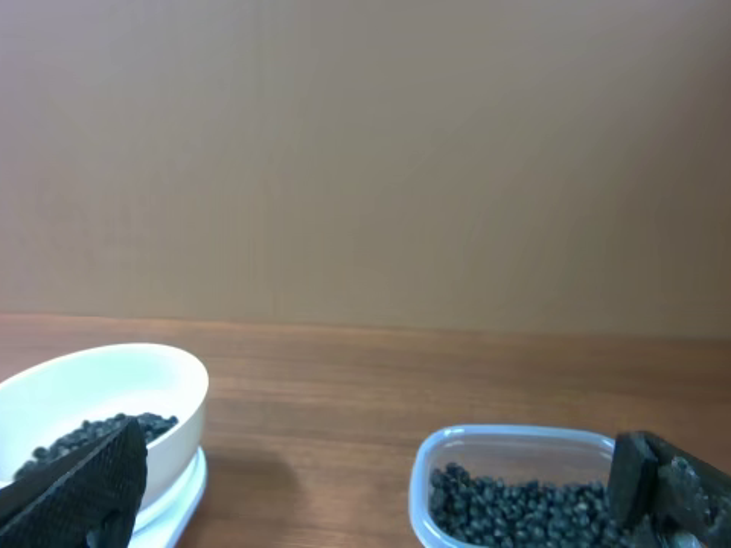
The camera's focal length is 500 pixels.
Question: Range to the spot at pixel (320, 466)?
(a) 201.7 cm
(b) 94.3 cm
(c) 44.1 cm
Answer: c

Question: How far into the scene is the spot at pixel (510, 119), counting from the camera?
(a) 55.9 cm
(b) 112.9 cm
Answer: a

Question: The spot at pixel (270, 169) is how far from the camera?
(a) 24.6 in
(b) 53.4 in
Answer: a

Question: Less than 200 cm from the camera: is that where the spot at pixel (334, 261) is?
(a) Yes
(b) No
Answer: a

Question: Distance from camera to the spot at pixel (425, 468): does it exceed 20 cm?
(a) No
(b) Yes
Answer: b

